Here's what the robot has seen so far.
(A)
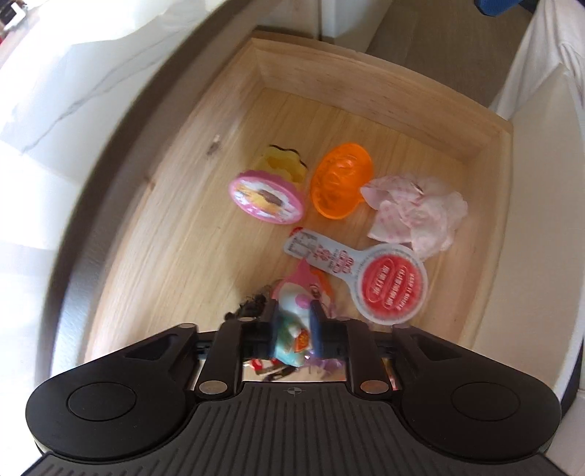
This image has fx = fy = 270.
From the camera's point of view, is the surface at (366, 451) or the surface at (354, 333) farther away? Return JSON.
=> {"value": "surface at (354, 333)"}
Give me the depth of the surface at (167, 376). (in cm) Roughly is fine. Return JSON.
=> {"value_cm": 6}
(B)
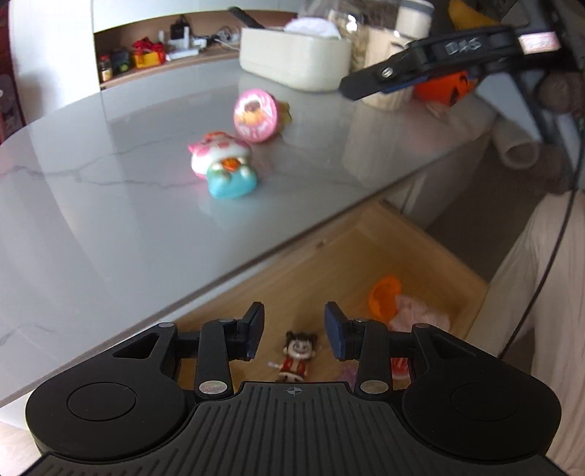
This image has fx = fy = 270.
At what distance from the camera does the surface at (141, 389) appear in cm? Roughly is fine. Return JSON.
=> {"value_cm": 5}
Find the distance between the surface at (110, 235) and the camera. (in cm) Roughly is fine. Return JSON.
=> {"value_cm": 16}
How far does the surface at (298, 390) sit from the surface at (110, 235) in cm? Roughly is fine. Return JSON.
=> {"value_cm": 17}
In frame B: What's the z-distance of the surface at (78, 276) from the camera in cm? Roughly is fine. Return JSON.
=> {"value_cm": 14}
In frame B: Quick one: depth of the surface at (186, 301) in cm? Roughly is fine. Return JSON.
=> {"value_cm": 14}
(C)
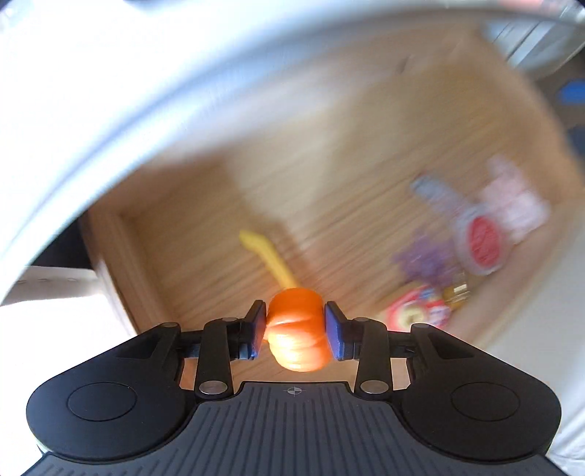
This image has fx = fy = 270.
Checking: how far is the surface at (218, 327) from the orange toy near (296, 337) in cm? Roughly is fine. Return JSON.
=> {"value_cm": 5}
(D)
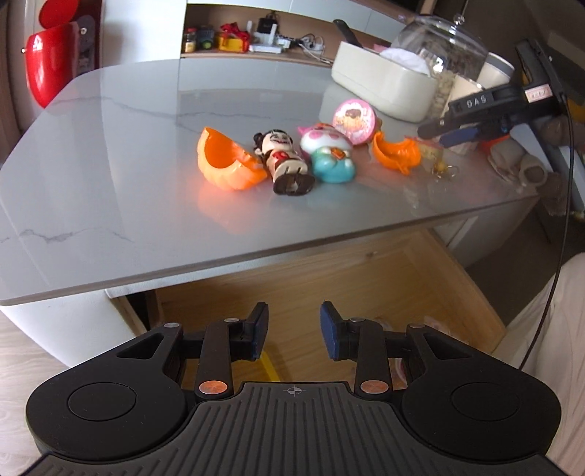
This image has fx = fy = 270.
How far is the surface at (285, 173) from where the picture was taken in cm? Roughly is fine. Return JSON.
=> {"value_cm": 22}
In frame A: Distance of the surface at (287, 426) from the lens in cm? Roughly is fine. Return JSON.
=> {"value_cm": 5}
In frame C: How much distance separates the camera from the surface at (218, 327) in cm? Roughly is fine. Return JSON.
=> {"value_cm": 9}
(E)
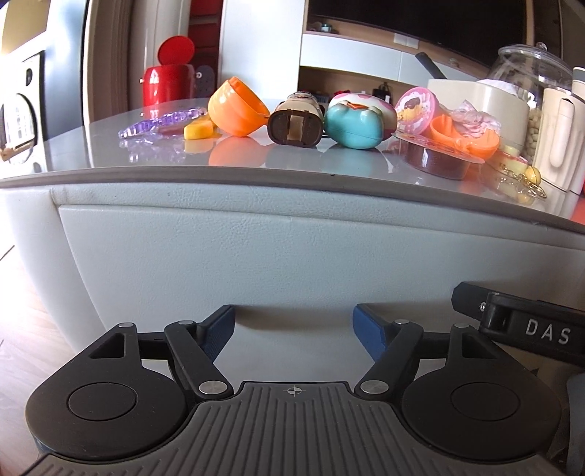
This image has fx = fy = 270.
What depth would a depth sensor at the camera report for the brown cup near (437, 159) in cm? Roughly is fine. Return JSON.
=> {"value_cm": 13}
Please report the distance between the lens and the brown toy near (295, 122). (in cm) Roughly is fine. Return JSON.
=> {"value_cm": 14}
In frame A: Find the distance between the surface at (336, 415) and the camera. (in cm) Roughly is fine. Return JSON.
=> {"value_cm": 5}
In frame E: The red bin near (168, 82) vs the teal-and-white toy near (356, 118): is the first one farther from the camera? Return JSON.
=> {"value": true}
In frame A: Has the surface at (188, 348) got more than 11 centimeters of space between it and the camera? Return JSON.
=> {"value": false}
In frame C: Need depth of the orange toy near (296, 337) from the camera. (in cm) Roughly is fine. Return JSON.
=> {"value_cm": 13}
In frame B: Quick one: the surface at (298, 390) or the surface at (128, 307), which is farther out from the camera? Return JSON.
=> {"value": "surface at (128, 307)"}
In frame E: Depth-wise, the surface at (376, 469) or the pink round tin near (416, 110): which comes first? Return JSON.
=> {"value": "surface at (376, 469)"}
